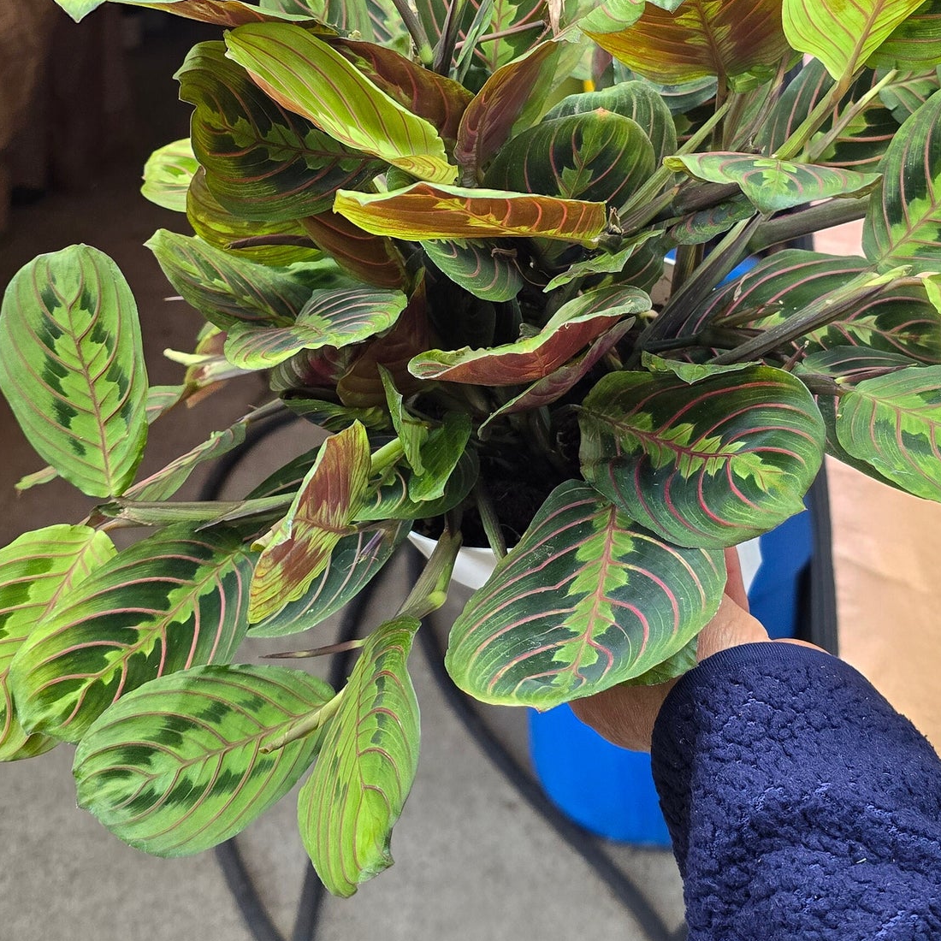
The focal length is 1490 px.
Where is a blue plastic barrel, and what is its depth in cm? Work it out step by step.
Position in the image: (627, 772)
Endpoints: (567, 814), (812, 524)
Apparent size = √((812 - 567)² + (814 - 524)²) = 380 px
Real size ≈ 35.9 cm
Depth = focal length · real size / apparent size = 1490 · 35.9 / 380 = 140.8 cm
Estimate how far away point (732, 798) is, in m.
0.646
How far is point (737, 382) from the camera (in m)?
0.634
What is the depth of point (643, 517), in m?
0.617
